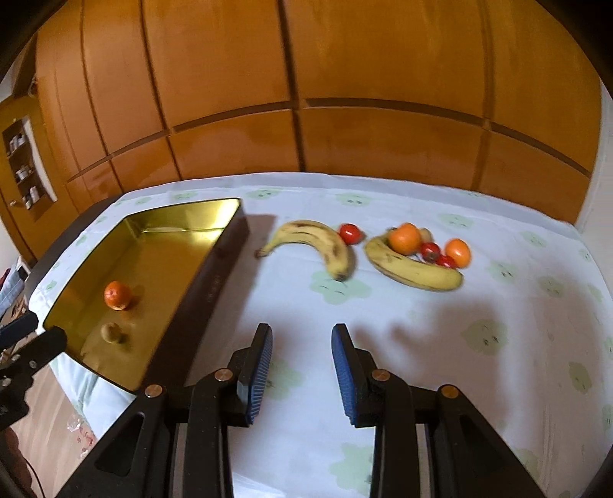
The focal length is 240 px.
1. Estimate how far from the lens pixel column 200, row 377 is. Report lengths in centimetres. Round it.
19 centimetres
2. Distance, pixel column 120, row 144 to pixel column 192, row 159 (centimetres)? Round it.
36 centimetres
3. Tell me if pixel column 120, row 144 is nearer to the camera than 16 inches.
no
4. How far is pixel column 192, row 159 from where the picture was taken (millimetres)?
545 millimetres
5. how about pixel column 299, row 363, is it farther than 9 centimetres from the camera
yes
